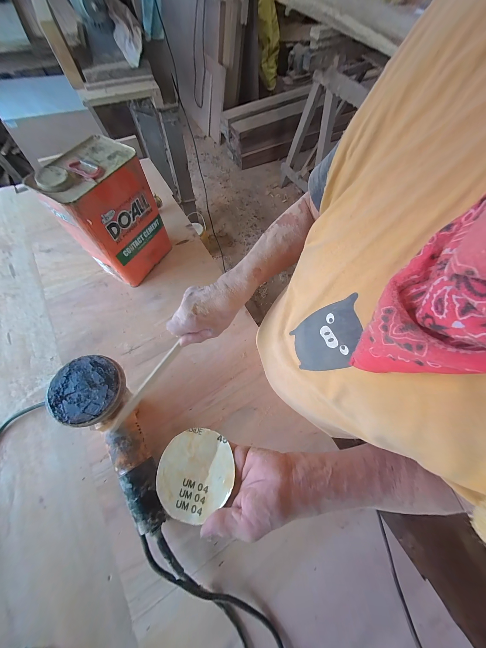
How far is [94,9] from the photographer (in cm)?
69.0

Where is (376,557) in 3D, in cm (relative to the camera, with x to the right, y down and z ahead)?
(23.1, 40.3, 35.7)

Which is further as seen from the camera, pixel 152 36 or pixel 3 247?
pixel 152 36

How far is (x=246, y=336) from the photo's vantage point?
489 mm

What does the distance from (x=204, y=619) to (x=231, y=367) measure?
382mm

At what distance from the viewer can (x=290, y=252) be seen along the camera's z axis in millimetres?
376

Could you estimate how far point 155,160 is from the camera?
1170mm

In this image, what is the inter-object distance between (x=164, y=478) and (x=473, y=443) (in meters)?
0.333

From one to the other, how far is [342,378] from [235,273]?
0.228 m

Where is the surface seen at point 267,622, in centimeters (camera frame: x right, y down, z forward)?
(3.8, 45.0, 31.1)

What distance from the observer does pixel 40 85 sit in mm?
1426

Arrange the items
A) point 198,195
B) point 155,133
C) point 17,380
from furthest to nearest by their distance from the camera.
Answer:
point 198,195
point 155,133
point 17,380

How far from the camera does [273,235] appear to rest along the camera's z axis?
36.6 cm

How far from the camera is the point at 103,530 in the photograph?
0.354 meters

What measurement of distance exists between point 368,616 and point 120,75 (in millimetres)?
1691

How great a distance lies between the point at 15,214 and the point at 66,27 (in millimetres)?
1542

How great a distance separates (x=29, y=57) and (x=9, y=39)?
0.492 ft

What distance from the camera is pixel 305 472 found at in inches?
10.69

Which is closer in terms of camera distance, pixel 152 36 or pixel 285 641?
pixel 285 641

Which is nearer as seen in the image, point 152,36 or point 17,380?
point 17,380

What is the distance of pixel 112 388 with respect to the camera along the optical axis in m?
0.339

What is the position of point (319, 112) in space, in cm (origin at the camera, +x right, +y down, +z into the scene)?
(67.6, -186.1, 182.3)

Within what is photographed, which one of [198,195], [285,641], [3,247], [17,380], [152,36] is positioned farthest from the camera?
[198,195]
